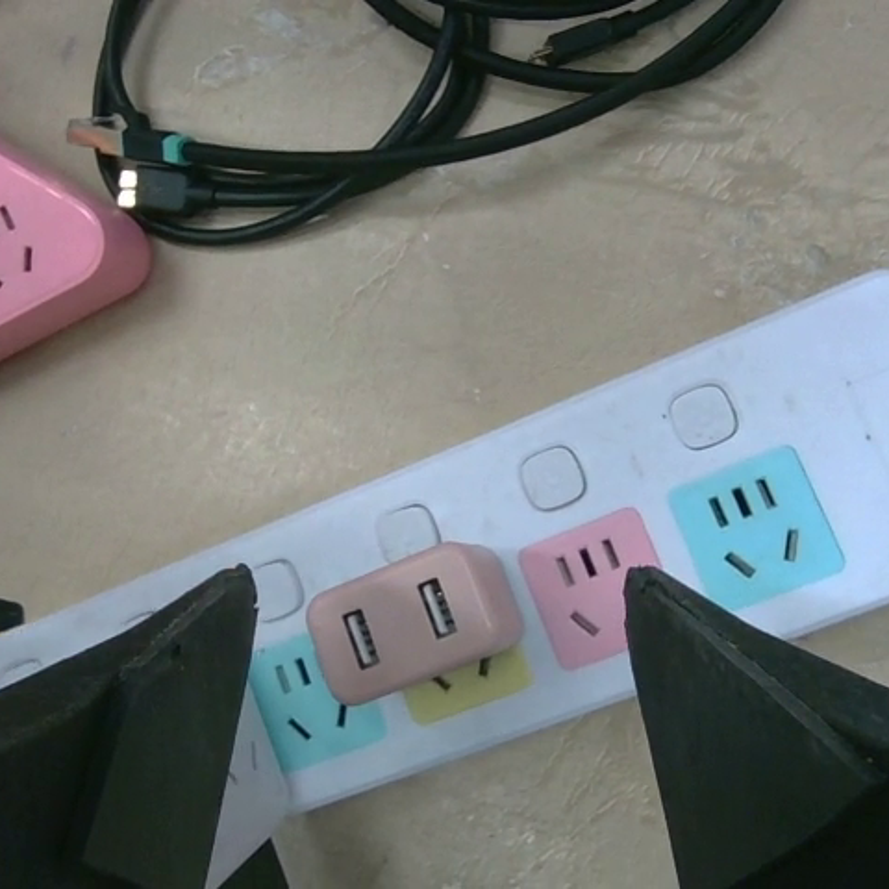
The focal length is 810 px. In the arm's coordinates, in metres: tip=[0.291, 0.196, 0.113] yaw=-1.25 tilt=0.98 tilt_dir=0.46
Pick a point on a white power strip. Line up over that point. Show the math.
White power strip: pixel (780, 467)
Where the gripper would land: (463, 596)
Gap right in the picture ≈ 0.072 m
Gap up in the picture ≈ 0.031 m
Picture right, in the arm's axes = (cos(yaw), sin(yaw)) = (cos(-1.25), sin(-1.25)) = (0.315, -0.949)
Picture up, in the arm's axes = (-sin(yaw), cos(yaw)) = (0.949, 0.315)
Move = gap right * picture right + gap up * picture up = 0.072 * (0.315, -0.949) + 0.031 * (0.949, 0.315) = (0.052, -0.059) m
New position = tip + move = (0.291, 0.196) + (0.052, -0.059) = (0.343, 0.137) m
Length of the move = sqrt(0.052^2 + (-0.059)^2) = 0.079 m
Lined up before moving (within 0.02 m)? 0.079 >= 0.02, so no
